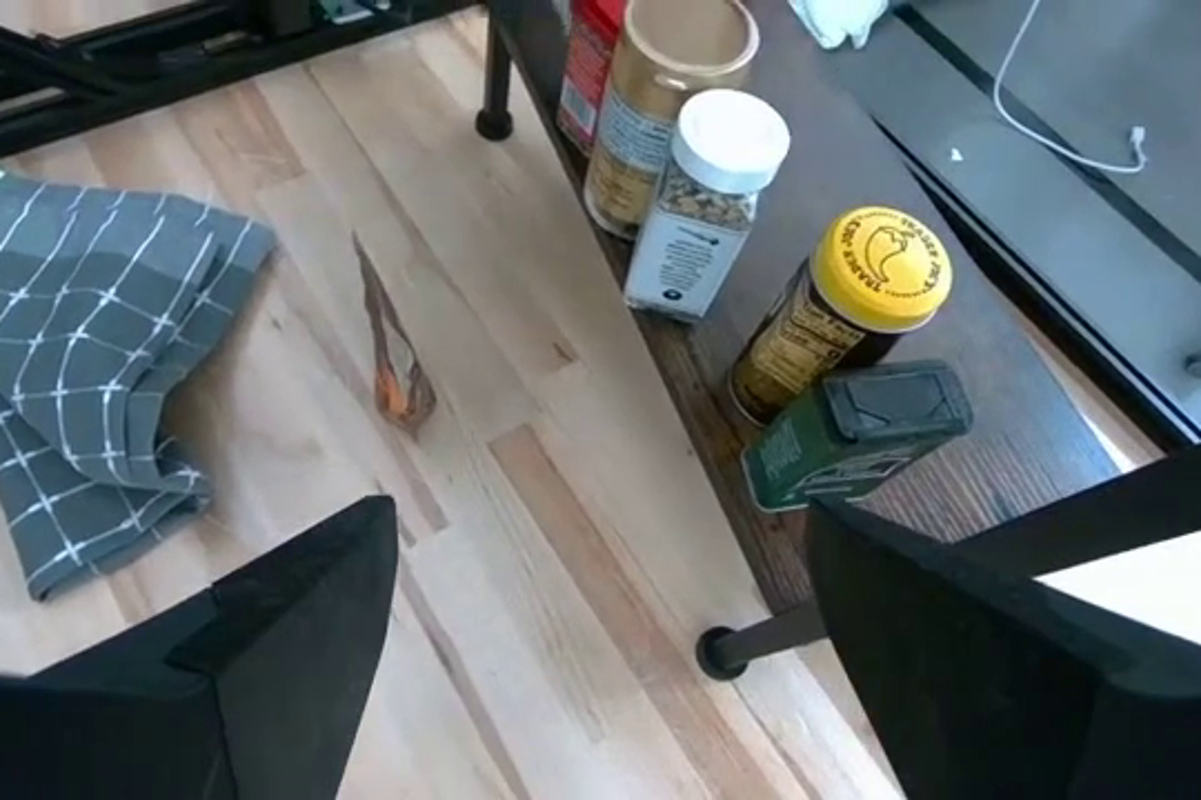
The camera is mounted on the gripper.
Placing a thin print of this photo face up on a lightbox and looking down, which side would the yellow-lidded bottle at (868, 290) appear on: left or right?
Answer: right
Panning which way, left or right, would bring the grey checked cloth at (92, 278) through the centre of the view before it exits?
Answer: left
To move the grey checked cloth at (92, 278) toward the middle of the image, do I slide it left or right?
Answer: right
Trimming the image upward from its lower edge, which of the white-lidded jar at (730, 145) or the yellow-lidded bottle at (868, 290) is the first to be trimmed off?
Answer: the yellow-lidded bottle
